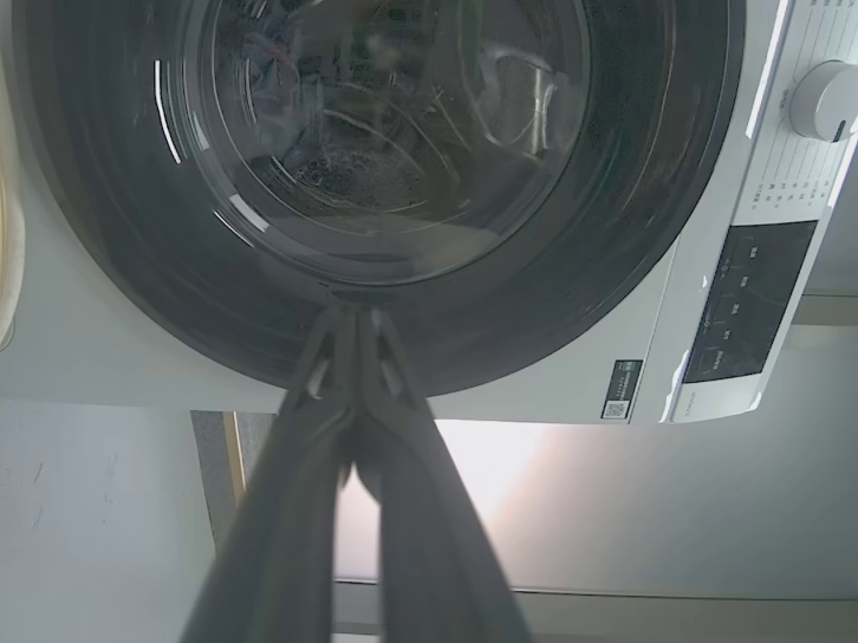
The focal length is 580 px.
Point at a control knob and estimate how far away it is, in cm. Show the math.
Pixel: (833, 98)
Opposite edges: (814, 138), (836, 61)
Apparent size = sqrt((836 - 814)**2 + (138 - 61)**2) = 80 px
Real size ~ 5.9 cm
Distance from the camera = focal length * real size / apparent size = 580 * 5.9 / 80 = 42.8 cm
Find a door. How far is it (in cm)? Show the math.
Pixel: (89, 144)
Opposite edges: (31, 121), (726, 121)
Apparent size = 726 - 31 = 695 px
Real size ~ 49.6 cm
Distance from the camera = focal length * real size / apparent size = 580 * 49.6 / 695 = 41.4 cm
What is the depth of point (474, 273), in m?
0.470
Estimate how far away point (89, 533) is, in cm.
99.5
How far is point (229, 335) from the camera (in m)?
0.490
